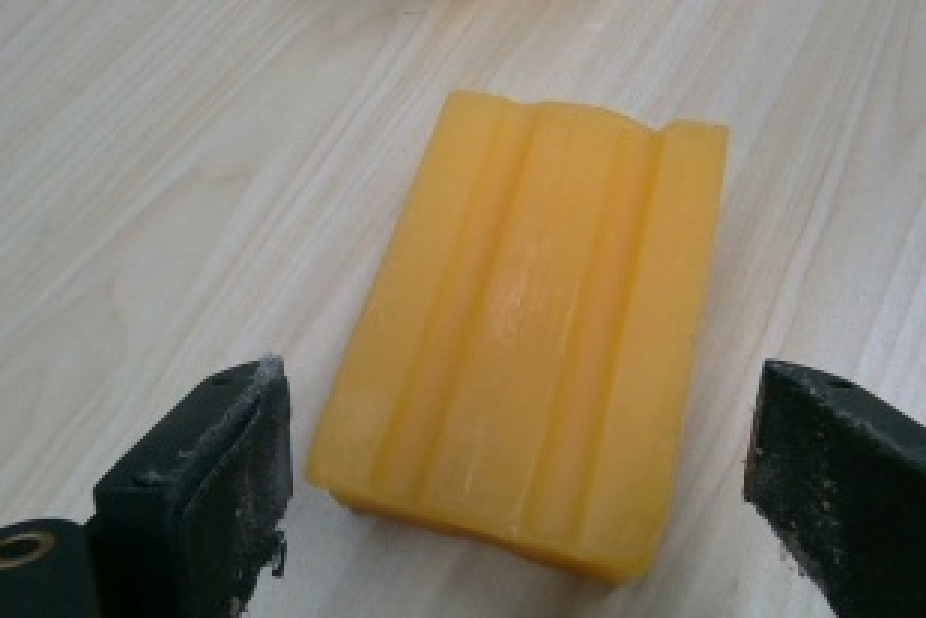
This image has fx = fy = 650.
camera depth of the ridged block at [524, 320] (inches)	5
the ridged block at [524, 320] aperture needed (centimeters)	7
